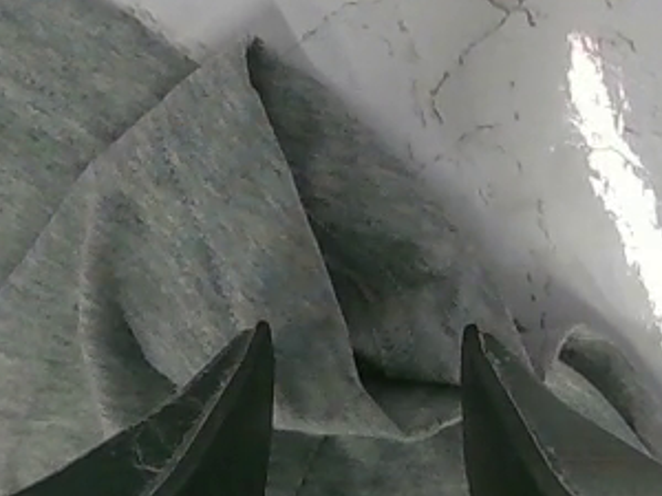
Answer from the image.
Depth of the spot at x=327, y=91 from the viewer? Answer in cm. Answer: 16.4 cm.
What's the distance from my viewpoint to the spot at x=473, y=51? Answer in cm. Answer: 15.7 cm.
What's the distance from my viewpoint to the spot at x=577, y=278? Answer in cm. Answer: 17.1 cm.
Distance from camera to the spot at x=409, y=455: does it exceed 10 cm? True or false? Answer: True.
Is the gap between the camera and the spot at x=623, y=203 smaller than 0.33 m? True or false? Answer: True.
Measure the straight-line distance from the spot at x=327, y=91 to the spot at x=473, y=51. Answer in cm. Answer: 2.8 cm.
